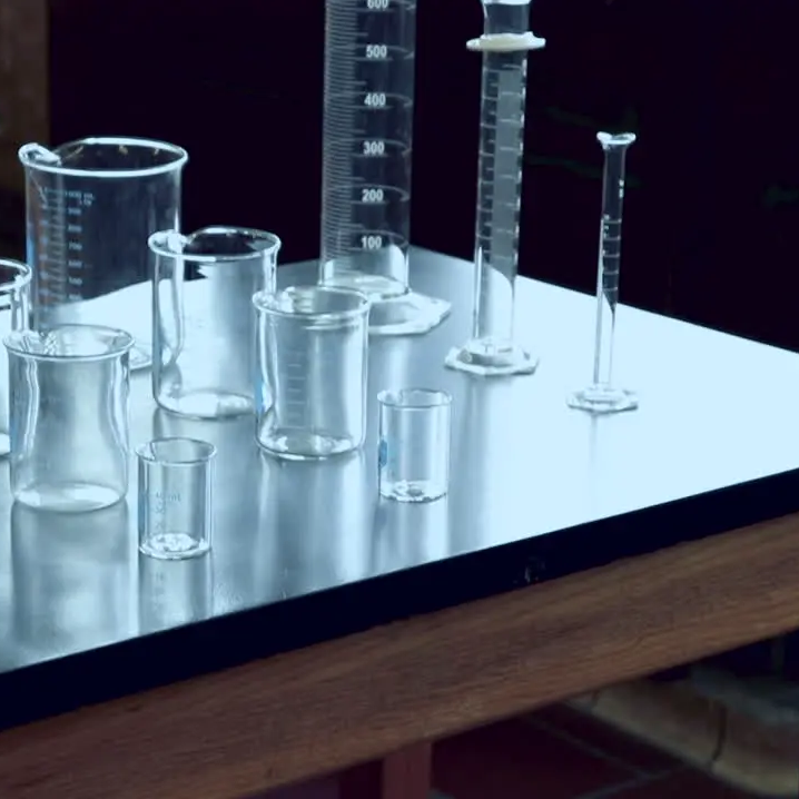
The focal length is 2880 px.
The z-distance from the camera to the lab glassware near (609, 283) is 1.6 m.
